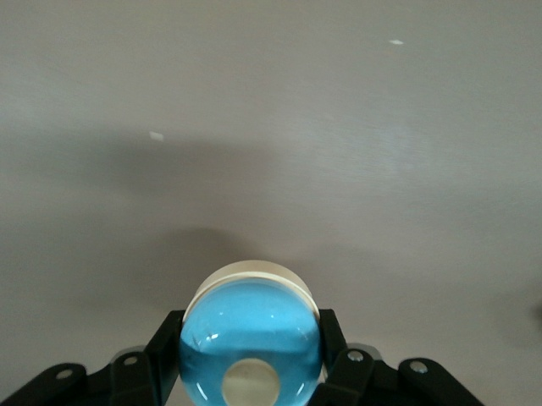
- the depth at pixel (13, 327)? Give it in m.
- 0.226 m
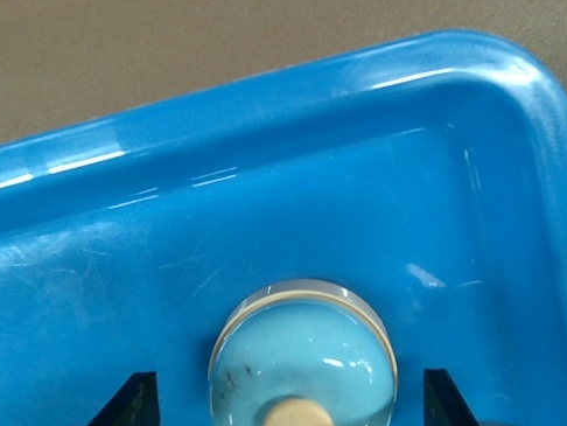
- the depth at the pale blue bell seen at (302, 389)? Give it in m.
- 0.126 m
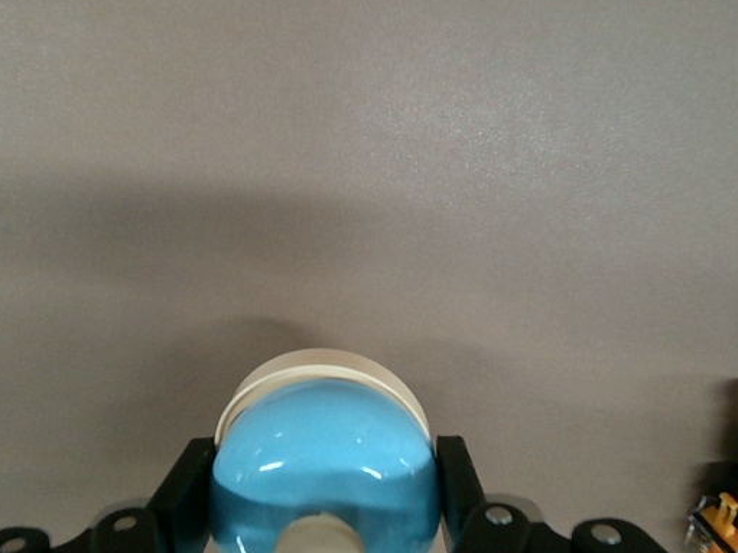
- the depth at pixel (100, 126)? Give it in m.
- 0.193 m
